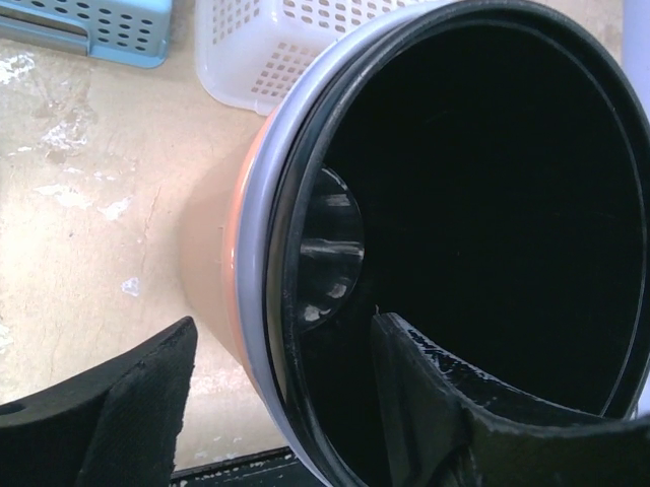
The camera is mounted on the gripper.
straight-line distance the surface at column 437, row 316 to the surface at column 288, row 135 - 230 mm.
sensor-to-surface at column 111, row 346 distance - 382 mm.
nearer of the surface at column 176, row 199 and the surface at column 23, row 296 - The surface at column 23, row 296.
